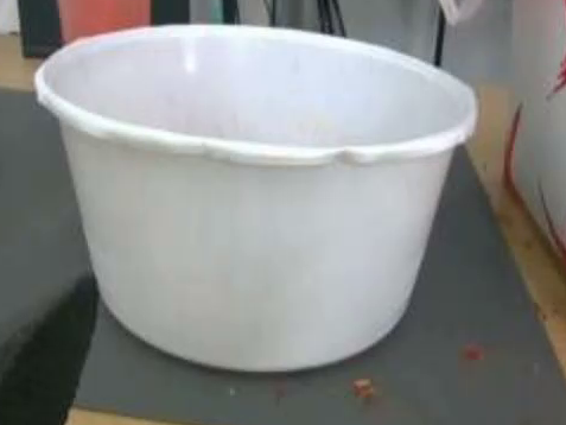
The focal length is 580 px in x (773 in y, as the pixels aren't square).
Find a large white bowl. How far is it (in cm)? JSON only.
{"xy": [258, 166], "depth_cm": 21.4}
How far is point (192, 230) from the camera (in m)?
0.234
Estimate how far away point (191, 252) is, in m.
0.239
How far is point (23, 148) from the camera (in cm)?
49.1
